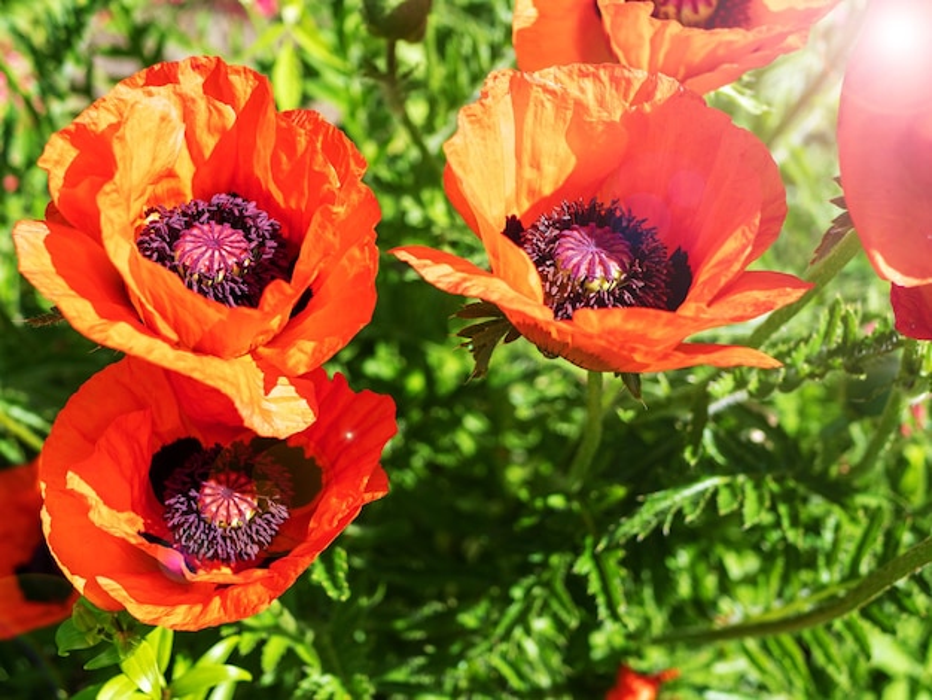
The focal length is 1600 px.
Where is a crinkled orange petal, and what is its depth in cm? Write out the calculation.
Position in the image: (614, 323)
Endpoints: (390, 252), (777, 362)
Size in the image = sqrt((777 - 390)^2 + (362 - 252)^2) = 402 px
Actual size ≈ 10.4 cm
Depth = focal length * actual size / size in the image = 1600 * 10.4 / 402 = 41.4 cm
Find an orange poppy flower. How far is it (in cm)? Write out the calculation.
Position in the image: (614, 216)
Endpoints: (447, 145), (792, 300)
Size in the image = sqrt((792 - 447)^2 + (300 - 145)^2) = 378 px
Actual size ≈ 10.8 cm
Depth = focal length * actual size / size in the image = 1600 * 10.8 / 378 = 45.7 cm
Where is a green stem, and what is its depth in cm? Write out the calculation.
Position in the image: (891, 410)
Endpoints: (856, 477), (917, 343)
Size in the image = sqrt((917 - 856)^2 + (477 - 343)^2) = 147 px
Actual size ≈ 5.1 cm
Depth = focal length * actual size / size in the image = 1600 * 5.1 / 147 = 55.5 cm
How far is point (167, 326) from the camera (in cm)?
41.5
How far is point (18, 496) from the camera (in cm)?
60.3
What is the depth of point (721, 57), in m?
0.48
